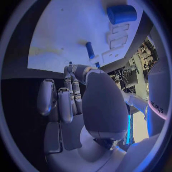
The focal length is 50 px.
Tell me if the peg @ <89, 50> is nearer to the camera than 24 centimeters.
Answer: Yep.
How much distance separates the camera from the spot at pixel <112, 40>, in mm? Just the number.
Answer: 107
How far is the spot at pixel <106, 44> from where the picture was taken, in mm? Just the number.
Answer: 139
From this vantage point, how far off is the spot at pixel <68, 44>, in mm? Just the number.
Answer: 107
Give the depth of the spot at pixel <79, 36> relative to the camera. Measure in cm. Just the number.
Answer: 9.4
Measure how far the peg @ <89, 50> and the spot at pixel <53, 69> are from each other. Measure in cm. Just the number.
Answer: 18.0
